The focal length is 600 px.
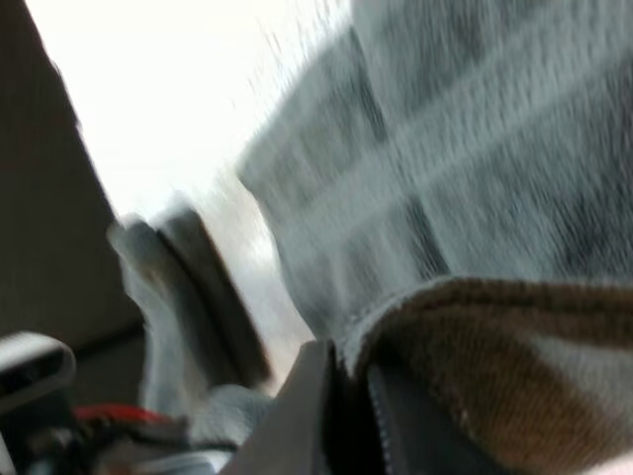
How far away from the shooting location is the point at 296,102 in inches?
11.80

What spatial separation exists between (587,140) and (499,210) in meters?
0.048

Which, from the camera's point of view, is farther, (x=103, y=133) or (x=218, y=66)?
(x=103, y=133)

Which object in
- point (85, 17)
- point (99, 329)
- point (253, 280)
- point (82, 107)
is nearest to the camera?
point (253, 280)

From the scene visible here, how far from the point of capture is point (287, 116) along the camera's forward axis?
31.1cm

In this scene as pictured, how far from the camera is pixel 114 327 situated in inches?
41.41

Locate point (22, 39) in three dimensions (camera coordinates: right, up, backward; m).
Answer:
(-0.480, 0.331, -0.965)

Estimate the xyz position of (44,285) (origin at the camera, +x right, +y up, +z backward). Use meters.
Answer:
(-0.464, -0.064, -1.008)

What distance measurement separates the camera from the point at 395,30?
23.9 cm

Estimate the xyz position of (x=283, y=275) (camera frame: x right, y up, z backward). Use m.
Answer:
(-0.025, -0.018, -0.375)

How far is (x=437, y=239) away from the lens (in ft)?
0.873

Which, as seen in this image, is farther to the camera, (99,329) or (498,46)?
(99,329)

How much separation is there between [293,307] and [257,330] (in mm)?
72

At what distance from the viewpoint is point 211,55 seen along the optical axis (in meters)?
0.359

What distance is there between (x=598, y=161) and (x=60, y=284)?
3.241ft

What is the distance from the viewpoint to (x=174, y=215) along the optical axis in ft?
1.524

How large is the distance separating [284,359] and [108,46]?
0.301 meters

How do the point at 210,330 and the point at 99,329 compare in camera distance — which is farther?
the point at 99,329

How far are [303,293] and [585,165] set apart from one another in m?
0.199

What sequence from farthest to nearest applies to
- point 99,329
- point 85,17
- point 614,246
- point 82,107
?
point 99,329, point 82,107, point 85,17, point 614,246

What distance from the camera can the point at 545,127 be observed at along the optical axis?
0.655 feet

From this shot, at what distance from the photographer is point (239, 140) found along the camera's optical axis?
0.365m

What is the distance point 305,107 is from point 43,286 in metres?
0.856
